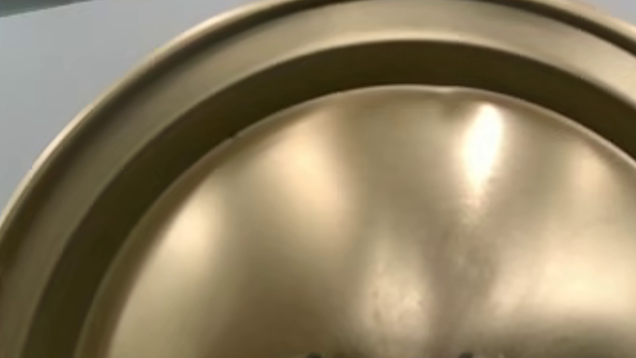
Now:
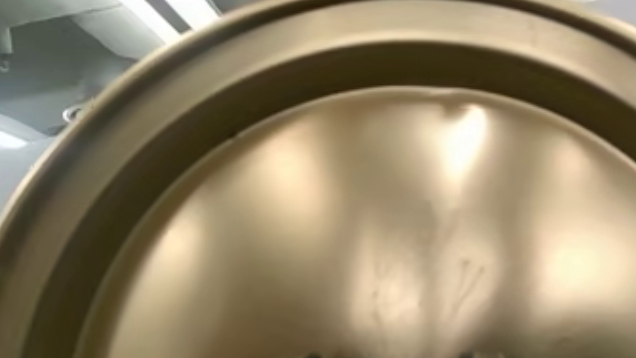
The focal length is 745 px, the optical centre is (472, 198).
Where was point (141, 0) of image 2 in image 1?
out of view
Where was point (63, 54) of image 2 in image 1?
out of view
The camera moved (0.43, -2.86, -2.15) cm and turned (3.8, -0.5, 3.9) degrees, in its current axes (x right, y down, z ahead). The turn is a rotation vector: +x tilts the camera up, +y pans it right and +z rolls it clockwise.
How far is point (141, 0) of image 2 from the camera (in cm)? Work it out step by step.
In image 1: out of view, so can't triangulate
Estimated depth ≈ 247.4 cm
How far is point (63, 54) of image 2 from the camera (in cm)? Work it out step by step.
In image 1: out of view, so can't triangulate
Estimated depth ≈ 349.9 cm
